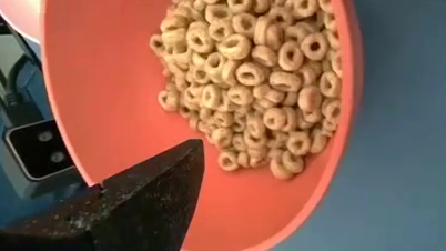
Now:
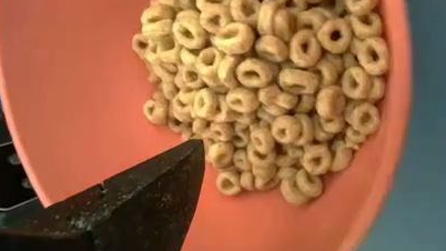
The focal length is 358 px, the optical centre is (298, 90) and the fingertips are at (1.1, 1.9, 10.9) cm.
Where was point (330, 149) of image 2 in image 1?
[309, 135]
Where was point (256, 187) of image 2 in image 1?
[251, 164]
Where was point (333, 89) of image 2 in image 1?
[311, 88]
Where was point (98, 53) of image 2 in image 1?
[121, 50]
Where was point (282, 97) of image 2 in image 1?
[272, 93]
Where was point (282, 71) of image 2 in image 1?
[272, 73]
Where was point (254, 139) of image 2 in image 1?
[249, 126]
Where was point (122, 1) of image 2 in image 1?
[142, 6]
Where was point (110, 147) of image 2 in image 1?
[130, 128]
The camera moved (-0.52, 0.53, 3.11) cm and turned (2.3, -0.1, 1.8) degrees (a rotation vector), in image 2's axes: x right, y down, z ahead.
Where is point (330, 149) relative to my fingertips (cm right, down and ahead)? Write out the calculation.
Same point in image 1: (309, 135)
Lens distortion: small
With the camera's turn undone = (309, 135) rotated by (-2.3, 0.1, -1.8) degrees = (311, 149)
Shift in x = 311 - 330 = -19 px
Pixels from centre = 311 - 298 = 13 px
Depth = (focal length * move right - pixels from centre * move ahead) / shift = (358 * (-0.52) - 13 * 3.11) / (-19) = (-186.16 - 40.43) / (-19) = -226.59 / (-19) = 11.9 cm
Right of the camera = (x - centre x) * depth / focal length = (330 - 298) * 11.9 / 358 = 1.1 cm
Down from the camera = (y - centre y) * depth / focal length = (149 - 90) * 11.9 / 358 = 2.0 cm
From the fingertips = (right, down, depth) - fingertips = (1.1, 2.0, 11.9) - (1.1, 1.9, 10.9) = (0.0, 0.1, 1.0) cm
Is that point where the fingertips would close? maybe
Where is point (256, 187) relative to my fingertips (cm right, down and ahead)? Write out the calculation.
Same point in image 1: (251, 164)
Lens distortion: small
With the camera's turn undone = (251, 164) rotated by (-2.3, 0.1, -1.8) degrees = (254, 181)
Shift in y = 181 - 187 = -6 px, too small to triangulate
Depth by eye ~ 14.0 cm
Right of the camera = (x - centre x) * depth / focal length = (256 - 298) * 14.0 / 358 = -1.6 cm
Down from the camera = (y - centre y) * depth / focal length = (187 - 90) * 14.0 / 358 = 3.8 cm
From the fingertips = (right, down, depth) - fingertips = (-1.6, 3.8, 14.0) - (1.1, 1.9, 10.9) = (-2.7, 1.9, 3.1) cm
Is that point where the fingertips would close? no
